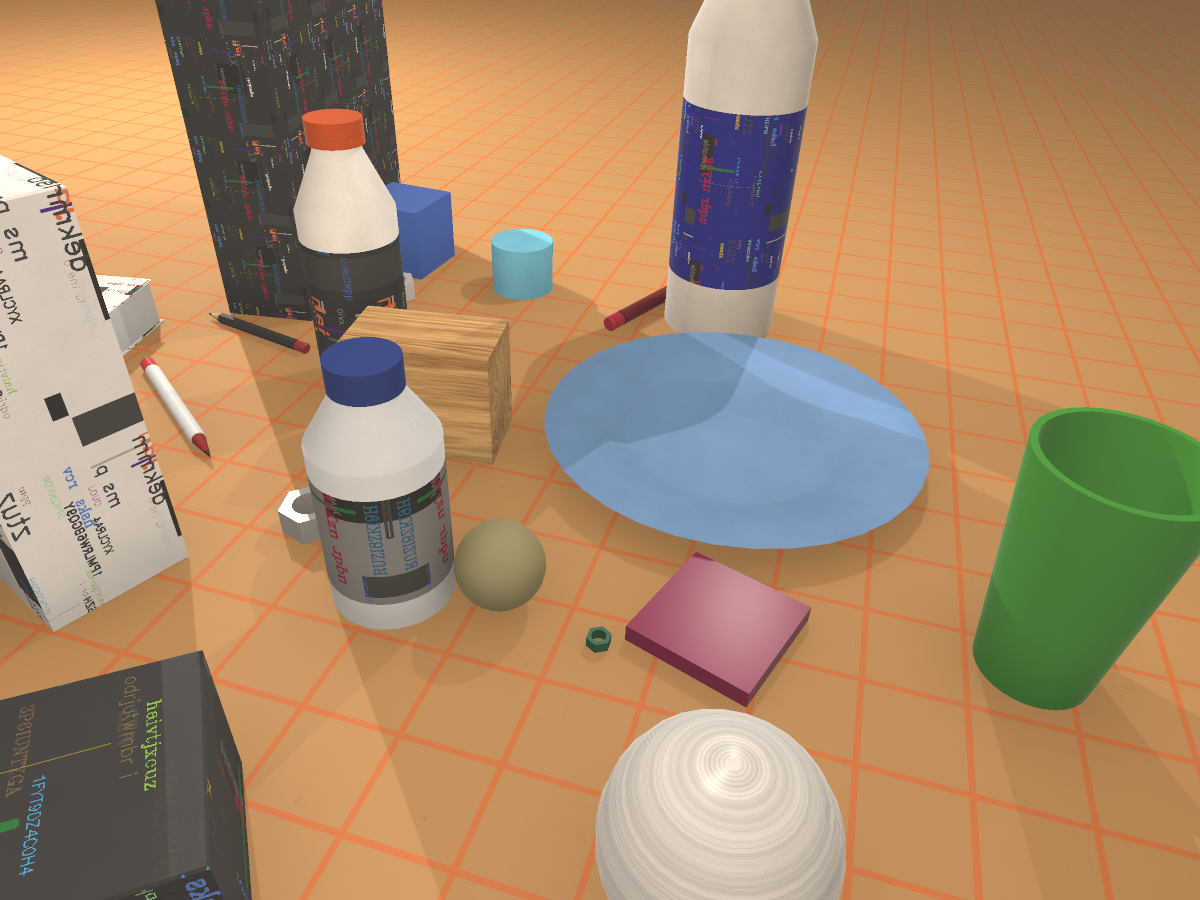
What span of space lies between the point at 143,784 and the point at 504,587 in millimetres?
150

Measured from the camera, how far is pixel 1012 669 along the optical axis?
13.38 inches

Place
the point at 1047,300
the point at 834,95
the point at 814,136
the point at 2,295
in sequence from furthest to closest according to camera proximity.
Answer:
the point at 834,95, the point at 814,136, the point at 1047,300, the point at 2,295

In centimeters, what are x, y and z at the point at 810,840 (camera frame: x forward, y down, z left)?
(22.7, 10.4, -5.6)

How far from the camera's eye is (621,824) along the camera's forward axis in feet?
0.777

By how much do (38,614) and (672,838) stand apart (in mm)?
292

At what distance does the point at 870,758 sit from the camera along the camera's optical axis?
322mm

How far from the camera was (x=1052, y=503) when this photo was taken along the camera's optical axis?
29.5 cm

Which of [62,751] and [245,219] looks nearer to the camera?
[62,751]

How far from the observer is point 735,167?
0.514 m

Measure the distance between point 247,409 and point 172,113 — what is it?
2.234ft

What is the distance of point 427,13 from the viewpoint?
1588mm

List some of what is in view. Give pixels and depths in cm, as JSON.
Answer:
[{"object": "plate", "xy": [736, 440], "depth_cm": 48.3}, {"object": "ball", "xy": [499, 564], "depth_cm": 35.2}]

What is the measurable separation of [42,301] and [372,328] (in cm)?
16.5

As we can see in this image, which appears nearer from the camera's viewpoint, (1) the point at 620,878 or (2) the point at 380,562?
(1) the point at 620,878

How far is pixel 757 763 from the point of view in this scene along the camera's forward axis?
235 mm

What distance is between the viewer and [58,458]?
0.330m

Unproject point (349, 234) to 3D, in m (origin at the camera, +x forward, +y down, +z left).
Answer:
(0.450, -0.113, 0.132)
